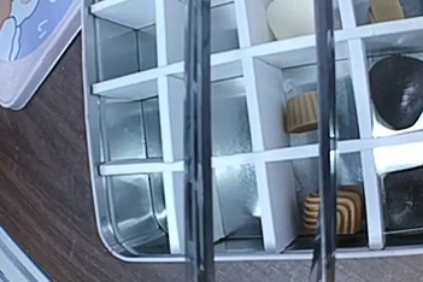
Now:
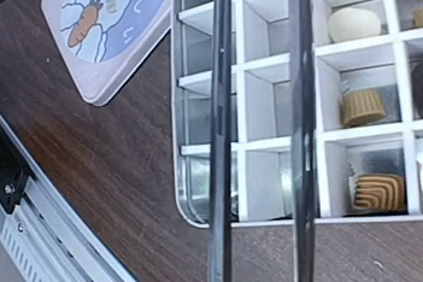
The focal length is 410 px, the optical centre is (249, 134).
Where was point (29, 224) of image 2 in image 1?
out of view
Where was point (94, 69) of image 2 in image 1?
[9, 68]
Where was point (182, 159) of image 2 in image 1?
[102, 180]
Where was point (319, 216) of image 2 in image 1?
[263, 248]
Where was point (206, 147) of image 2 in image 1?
[129, 167]
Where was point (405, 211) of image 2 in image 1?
[365, 239]
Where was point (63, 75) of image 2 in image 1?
out of view
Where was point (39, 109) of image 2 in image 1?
out of view
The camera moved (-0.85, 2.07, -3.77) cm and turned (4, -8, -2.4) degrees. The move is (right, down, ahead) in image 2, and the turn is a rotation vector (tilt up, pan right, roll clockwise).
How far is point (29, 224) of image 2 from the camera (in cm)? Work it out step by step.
Match in image 1: out of view, so can't triangulate
Depth by eye ≈ 39.9 cm
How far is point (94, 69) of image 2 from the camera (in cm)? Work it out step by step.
Match in image 1: (9, 68)
Lens distortion: too large to triangulate
Depth by eye ≈ 36.0 cm
